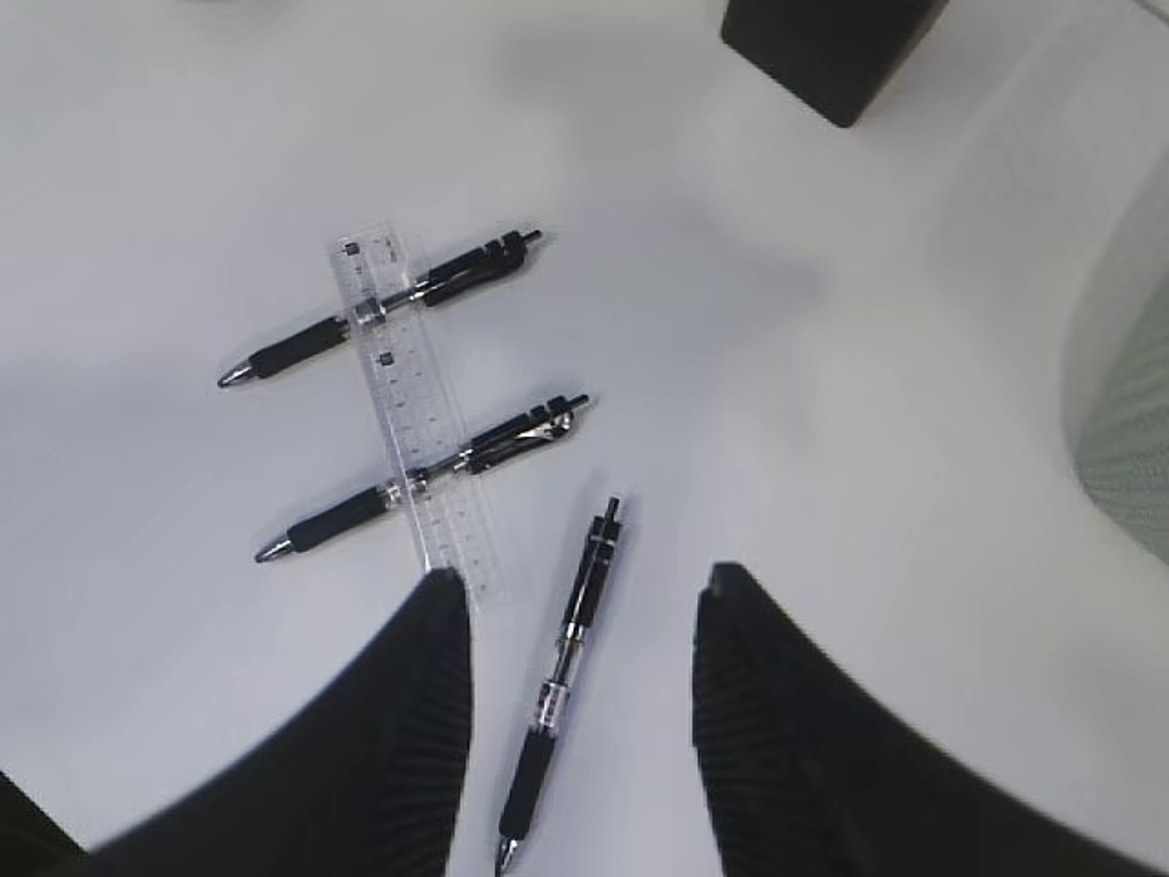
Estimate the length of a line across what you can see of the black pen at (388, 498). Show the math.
Real span: about 14.4 cm
Edge pixels: (256, 561), (581, 407)
Apparent span = sqrt((581 - 256)^2 + (561 - 407)^2) = 360 px
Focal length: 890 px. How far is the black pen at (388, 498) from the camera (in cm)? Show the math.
Distance = focal length * real span / apparent span = 890 * 14.4 / 360 = 35.6 cm
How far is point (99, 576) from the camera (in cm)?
36.1
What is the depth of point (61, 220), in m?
0.390
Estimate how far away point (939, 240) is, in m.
0.396
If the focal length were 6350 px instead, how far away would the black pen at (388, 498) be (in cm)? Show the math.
Distance = focal length * real span / apparent span = 6350 * 14.4 / 360 = 254.0 cm
